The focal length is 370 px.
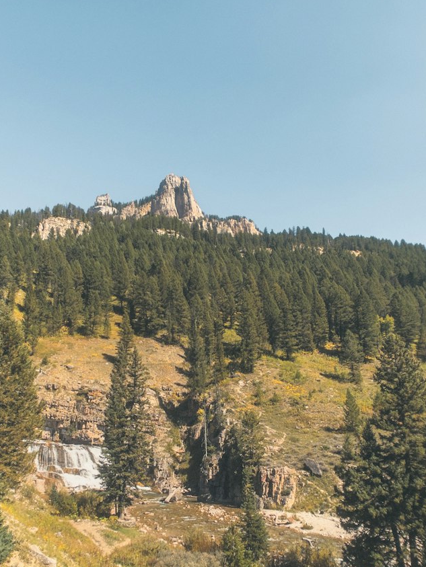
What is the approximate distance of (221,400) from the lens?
5246 centimetres

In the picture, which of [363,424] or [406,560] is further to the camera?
[363,424]

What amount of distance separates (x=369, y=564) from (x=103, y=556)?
1353 centimetres

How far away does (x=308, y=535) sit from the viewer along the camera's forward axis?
29.0 m

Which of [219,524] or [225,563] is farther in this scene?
[219,524]

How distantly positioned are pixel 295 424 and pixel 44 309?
4910cm

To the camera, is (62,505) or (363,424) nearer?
(62,505)

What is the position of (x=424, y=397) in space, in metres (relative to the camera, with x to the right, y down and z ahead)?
(10.66, 6.00, 19.86)

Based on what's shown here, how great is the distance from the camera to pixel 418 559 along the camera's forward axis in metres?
17.2

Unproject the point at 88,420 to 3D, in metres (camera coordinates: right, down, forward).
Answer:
(-17.18, 19.05, 47.72)

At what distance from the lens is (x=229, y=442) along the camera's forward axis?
45775mm

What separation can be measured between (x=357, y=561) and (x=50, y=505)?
2321 centimetres

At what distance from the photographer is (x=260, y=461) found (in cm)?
4047

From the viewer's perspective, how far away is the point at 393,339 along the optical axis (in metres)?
21.4

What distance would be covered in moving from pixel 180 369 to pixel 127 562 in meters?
45.0

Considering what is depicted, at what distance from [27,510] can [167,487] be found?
96.2ft

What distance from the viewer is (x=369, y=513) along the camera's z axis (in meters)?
18.0

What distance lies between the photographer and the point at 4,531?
12.1 meters

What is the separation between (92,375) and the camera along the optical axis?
54.7 meters

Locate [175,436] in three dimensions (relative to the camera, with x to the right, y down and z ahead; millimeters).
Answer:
(-5701, 22886, 52527)

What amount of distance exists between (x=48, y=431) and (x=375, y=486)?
139 ft

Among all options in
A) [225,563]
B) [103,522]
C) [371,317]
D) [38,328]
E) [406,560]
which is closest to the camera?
[225,563]

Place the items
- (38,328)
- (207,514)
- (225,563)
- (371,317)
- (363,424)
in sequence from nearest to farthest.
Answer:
(225,563), (207,514), (363,424), (38,328), (371,317)
